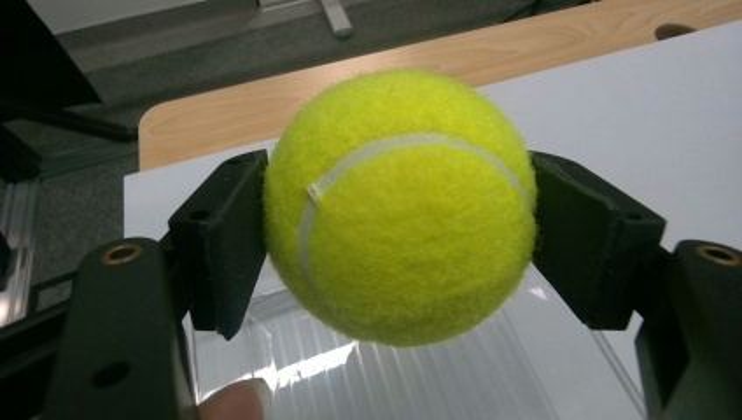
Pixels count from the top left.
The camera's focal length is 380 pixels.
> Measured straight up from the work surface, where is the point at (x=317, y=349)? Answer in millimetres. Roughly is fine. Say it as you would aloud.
Zero millimetres.
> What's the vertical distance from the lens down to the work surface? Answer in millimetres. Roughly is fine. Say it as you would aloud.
Two hundred thirty millimetres.
